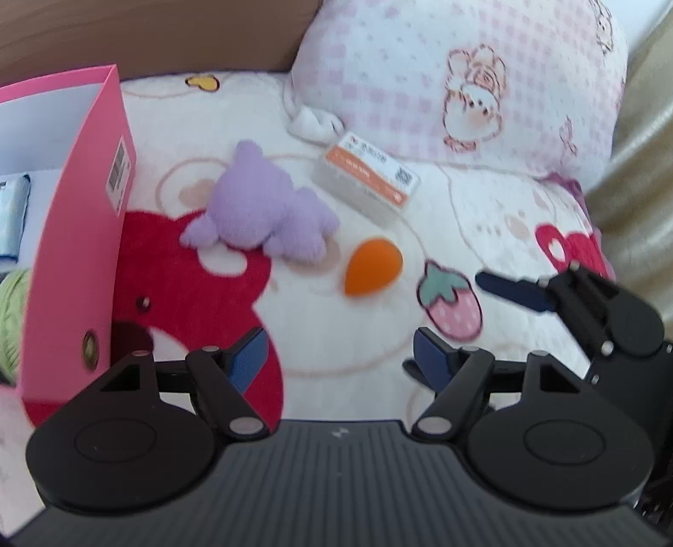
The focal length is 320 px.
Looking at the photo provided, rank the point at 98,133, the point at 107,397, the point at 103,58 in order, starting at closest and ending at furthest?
the point at 107,397, the point at 98,133, the point at 103,58

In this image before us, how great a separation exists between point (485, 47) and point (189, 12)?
29.6cm

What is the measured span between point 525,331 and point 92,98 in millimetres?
397

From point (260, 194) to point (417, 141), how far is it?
17.0cm

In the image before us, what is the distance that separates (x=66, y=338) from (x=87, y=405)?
7.7cm

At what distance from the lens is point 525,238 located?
314 mm

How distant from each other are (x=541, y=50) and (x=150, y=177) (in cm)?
44.0

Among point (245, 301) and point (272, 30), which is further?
point (272, 30)

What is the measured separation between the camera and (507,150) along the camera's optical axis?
0.328 m

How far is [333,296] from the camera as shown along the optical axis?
8.94 inches

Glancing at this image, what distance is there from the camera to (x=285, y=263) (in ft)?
0.739

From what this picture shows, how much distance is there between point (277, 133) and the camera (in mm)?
264

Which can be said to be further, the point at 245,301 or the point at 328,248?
the point at 328,248

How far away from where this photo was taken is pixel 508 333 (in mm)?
256

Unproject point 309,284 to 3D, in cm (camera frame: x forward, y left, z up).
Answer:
(22.5, 1.9, -0.8)

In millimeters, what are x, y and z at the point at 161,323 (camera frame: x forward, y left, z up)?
(181, 111, -32)

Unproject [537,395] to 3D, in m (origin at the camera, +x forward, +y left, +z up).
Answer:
(0.065, -0.050, -0.031)

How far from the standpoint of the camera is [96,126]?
4.78 inches

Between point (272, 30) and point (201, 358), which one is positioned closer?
point (201, 358)

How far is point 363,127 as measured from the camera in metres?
0.263

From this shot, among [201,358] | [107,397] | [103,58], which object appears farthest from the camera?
[103,58]

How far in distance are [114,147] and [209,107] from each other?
0.125m

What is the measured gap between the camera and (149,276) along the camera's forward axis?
0.189m
